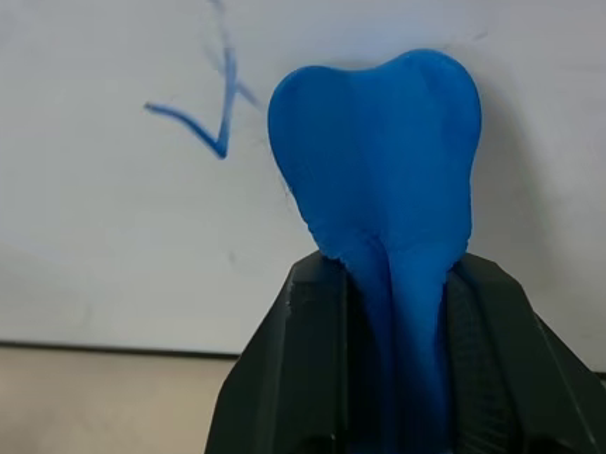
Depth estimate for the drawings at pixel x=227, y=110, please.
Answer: It's about 0.105 m away.
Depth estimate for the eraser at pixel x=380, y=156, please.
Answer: It's about 0.090 m away.
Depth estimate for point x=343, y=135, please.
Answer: It's about 0.091 m away.
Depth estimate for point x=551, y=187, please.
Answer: It's about 0.107 m away.
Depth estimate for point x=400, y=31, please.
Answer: It's about 0.089 m away.
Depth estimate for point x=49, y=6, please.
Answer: It's about 0.092 m away.
